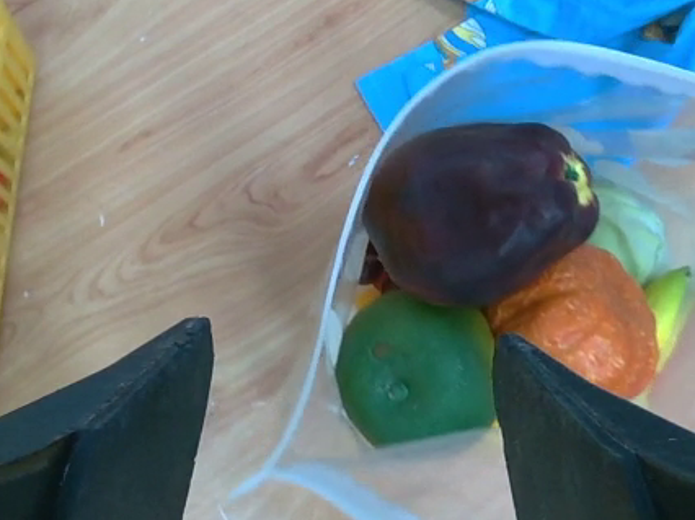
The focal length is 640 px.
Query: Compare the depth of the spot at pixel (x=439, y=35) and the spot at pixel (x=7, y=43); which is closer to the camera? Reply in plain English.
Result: That's the spot at pixel (x=7, y=43).
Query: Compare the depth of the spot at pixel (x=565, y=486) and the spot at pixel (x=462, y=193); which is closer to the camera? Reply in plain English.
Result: That's the spot at pixel (x=565, y=486).
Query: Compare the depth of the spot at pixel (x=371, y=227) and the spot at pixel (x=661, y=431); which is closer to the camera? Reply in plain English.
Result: That's the spot at pixel (x=661, y=431).
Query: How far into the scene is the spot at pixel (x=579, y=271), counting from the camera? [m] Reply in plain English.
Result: I'd estimate 0.259 metres.
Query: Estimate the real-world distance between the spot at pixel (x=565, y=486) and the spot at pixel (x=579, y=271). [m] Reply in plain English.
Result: Around 0.178 metres.
